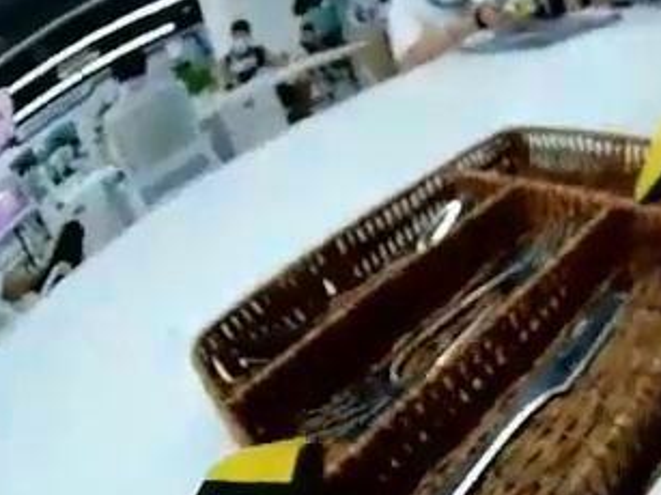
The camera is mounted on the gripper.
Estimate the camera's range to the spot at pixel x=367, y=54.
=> roughly 315.1 centimeters
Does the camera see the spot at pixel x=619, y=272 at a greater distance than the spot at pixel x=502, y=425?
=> yes
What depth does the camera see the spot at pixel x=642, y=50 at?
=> roughly 71.2 centimeters
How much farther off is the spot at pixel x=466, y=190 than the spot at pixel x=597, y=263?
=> roughly 12.4 centimeters
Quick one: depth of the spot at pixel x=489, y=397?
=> roughly 21.3 centimeters
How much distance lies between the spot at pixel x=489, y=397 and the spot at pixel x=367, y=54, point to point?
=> roughly 328.8 centimeters
